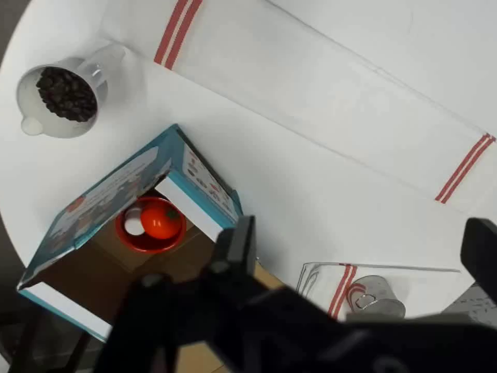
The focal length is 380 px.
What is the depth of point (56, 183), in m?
0.550
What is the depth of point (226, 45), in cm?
50.1
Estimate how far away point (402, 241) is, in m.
0.709
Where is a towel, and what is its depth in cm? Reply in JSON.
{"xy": [234, 44], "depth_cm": 50.2}
